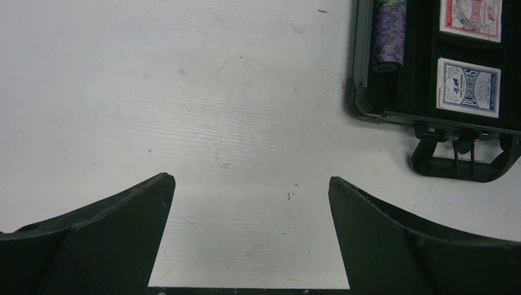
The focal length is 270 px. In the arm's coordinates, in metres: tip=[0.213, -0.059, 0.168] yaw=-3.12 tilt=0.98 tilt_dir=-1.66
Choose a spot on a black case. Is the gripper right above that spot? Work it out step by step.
Black case: pixel (391, 98)
Where the gripper would land: (232, 177)
Gap right in the image: about 0.191 m
Gap up in the image: about 0.098 m
Image right, in the arm's axes = (cos(yaw), sin(yaw)) = (cos(-3.12), sin(-3.12)) = (-1.000, -0.022)
Image up, in the arm's axes = (-sin(yaw), cos(yaw)) = (0.022, -1.000)
Move = gap right * image right + gap up * image up = 0.191 * (-1.000, -0.022) + 0.098 * (0.022, -1.000) = (-0.189, -0.102) m
Target = tip + move = (0.213, -0.059) + (-0.189, -0.102) = (0.024, -0.161) m
Length of the move = sqrt((-0.189)^2 + (-0.102)^2) = 0.215 m
Lined up (within 0.02 m)? 0.215 >= 0.02, so no
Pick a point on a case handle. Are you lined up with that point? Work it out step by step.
Case handle: pixel (431, 166)
Where the gripper would land: (232, 177)
Gap right in the image: about 0.244 m
Gap up in the image: about 0.016 m
Image right, in the arm's axes = (cos(yaw), sin(yaw)) = (cos(-3.12), sin(-3.12)) = (-1.000, -0.022)
Image up, in the arm's axes = (-sin(yaw), cos(yaw)) = (0.022, -1.000)
Move = gap right * image right + gap up * image up = 0.244 * (-1.000, -0.022) + 0.016 * (0.022, -1.000) = (-0.244, -0.021) m
Target = tip + move = (0.213, -0.059) + (-0.244, -0.021) = (-0.031, -0.080) m
Length of the move = sqrt((-0.244)^2 + (-0.021)^2) = 0.245 m
Lined up (within 0.02 m)? 0.245 >= 0.02, so no
